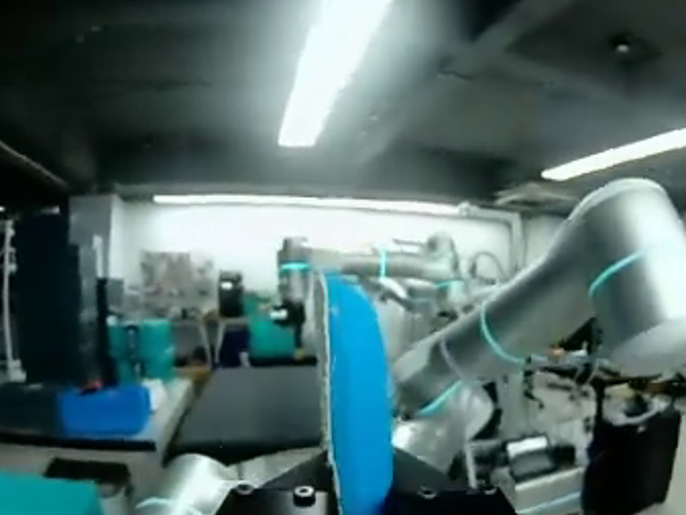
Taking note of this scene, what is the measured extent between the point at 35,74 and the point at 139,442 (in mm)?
3543

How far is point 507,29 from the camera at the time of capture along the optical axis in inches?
86.49

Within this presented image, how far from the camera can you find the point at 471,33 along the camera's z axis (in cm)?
249.9

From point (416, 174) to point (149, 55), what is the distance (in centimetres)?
319.4

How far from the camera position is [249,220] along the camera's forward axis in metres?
5.124

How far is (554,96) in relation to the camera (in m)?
3.322

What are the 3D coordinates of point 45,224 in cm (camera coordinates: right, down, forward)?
(-136.3, -18.2, 163.1)

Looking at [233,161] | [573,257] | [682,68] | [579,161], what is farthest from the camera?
[233,161]

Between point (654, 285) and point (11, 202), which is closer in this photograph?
point (654, 285)

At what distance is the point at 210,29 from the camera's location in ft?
8.979

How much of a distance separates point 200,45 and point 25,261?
2136 millimetres

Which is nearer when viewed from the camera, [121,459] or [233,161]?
[121,459]

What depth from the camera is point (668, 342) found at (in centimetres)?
28.7

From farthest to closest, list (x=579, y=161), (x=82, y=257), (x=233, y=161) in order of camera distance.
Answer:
(x=233, y=161)
(x=579, y=161)
(x=82, y=257)

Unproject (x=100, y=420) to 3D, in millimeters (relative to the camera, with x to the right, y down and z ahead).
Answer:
(-828, 525, 1211)

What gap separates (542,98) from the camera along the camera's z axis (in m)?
3.393

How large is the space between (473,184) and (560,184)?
115.7cm

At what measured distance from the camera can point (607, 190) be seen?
330 mm

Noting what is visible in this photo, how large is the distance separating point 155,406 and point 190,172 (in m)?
3.703

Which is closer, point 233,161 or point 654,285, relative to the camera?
point 654,285

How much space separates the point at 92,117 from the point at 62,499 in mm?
4373

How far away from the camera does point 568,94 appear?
3.233 meters

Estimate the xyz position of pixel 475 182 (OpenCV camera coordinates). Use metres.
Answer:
(1.581, -0.928, 4.978)
